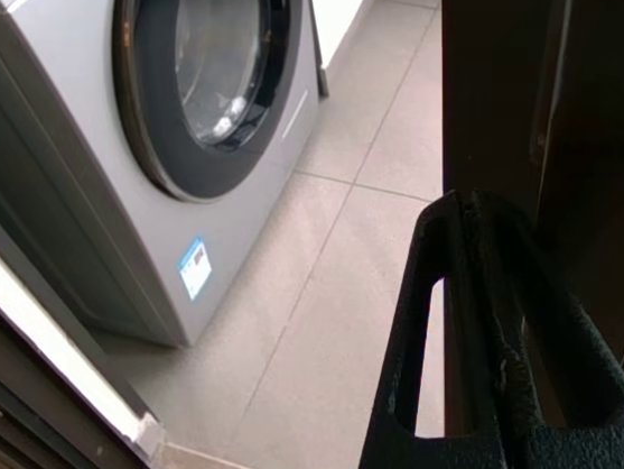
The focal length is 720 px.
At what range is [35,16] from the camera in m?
0.799

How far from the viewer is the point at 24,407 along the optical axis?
91.2 centimetres

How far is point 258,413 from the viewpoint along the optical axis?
1248 mm

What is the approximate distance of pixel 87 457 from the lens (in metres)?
1.063

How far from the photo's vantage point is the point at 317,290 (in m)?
1.358

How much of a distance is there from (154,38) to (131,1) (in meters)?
0.062

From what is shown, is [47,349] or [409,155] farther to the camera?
[409,155]

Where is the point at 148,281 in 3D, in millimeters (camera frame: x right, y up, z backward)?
(-245, -71, -1133)

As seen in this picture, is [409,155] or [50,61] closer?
[50,61]

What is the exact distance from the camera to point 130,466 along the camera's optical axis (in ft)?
3.848

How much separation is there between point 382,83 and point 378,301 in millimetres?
581

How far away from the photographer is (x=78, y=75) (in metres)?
0.869

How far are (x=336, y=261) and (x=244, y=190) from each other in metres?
0.230

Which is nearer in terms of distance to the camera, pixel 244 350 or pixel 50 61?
pixel 50 61

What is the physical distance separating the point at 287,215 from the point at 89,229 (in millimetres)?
486

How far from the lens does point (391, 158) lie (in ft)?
4.962

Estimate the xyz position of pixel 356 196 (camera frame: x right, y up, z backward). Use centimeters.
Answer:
(9.0, 7.6, -146.6)

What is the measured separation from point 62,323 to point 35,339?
59mm

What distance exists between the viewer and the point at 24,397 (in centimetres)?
90.9

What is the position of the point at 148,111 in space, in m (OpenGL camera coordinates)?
(-0.208, 0.158, -0.964)

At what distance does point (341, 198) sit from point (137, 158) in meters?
0.554
